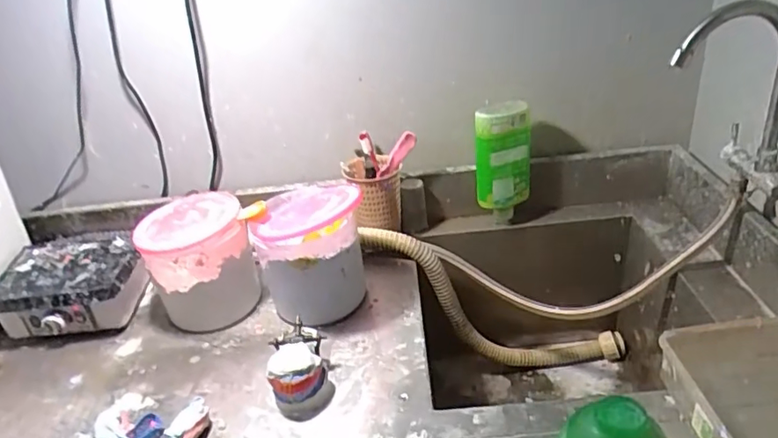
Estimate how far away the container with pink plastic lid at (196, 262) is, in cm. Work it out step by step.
Edges: (174, 199), (234, 324)
Physical size ≈ 21.5 cm
Size in pixels = √((234 - 174)² + (324 - 199)²) = 139 px
Focal length ≈ 570 px
Distance = focal length × physical size / size in pixels = 570 × 21.5 / 139 = 88.2 cm
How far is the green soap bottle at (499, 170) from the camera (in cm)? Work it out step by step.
Edges: (501, 102), (505, 224)
Physical size ≈ 21.3 cm
Size in pixels = √((505 - 501)² + (224 - 102)²) = 122 px
Distance = focal length × physical size / size in pixels = 570 × 21.3 / 122 = 99.5 cm
